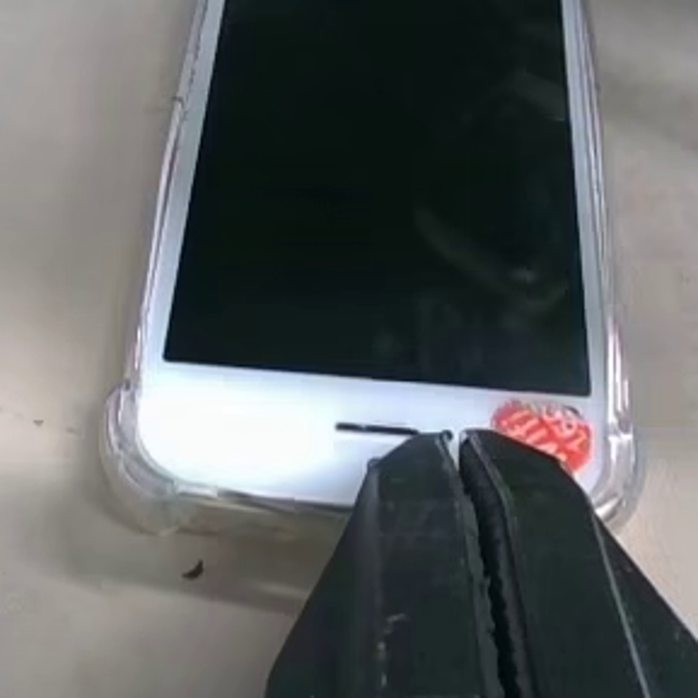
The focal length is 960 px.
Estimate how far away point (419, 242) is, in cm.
11.9
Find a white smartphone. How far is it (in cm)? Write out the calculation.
Location: (380, 262)
Endpoints: (168, 154), (600, 202)
Apparent size = sqrt((600 - 168)^2 + (202 - 154)^2) = 435 px
Physical size: about 5.6 cm
Distance from the camera = focal length * physical size / apparent size = 960 * 5.6 / 435 = 12.4 cm
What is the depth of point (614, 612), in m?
0.07
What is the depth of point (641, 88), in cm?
14.6
